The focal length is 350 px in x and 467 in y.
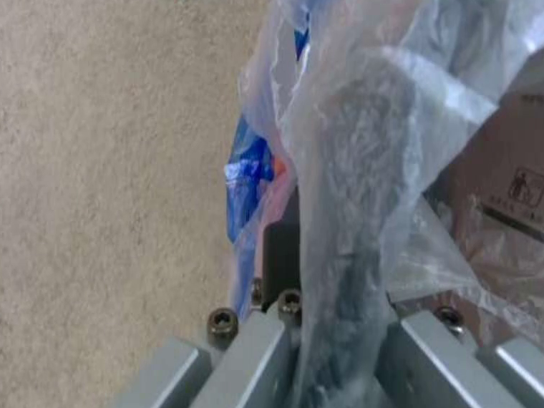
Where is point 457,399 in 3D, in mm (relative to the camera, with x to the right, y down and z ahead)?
(38, 30, 70)

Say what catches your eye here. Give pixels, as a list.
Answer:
- bag (391, 101)

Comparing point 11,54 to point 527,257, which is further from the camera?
point 11,54

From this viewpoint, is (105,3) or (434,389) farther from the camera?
(105,3)

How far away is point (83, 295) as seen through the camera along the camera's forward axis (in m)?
0.40

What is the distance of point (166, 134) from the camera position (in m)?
0.42

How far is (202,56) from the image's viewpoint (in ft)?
1.41

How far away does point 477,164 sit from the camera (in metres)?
0.18

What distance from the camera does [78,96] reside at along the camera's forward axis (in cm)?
42.1

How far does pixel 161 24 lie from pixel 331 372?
0.42 m

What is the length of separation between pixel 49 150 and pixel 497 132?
448mm

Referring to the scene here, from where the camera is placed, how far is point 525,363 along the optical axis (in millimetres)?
75

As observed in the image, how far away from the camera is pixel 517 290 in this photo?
16.8 cm

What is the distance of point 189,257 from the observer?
0.41m

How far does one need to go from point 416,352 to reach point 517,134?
13.7cm

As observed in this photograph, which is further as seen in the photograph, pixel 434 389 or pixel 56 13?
pixel 56 13

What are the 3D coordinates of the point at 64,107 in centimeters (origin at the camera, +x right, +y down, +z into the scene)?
(-24.8, -8.6, 42.0)
